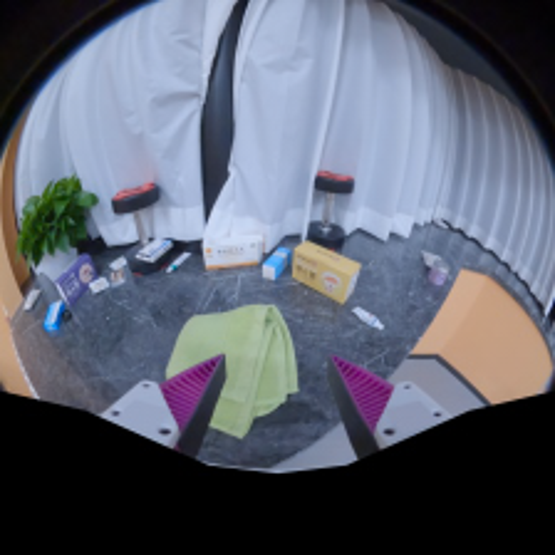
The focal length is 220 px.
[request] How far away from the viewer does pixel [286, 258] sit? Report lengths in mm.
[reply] The depth is 661mm.
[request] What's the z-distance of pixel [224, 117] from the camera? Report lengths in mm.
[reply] Maybe 457mm.
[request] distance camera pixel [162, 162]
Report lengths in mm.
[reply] About 471mm.
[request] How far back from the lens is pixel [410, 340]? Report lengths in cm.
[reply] The depth is 44.4cm.
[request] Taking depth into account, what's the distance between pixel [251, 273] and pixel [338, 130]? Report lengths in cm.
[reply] Approximately 58.9cm.
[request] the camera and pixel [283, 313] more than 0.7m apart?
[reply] No
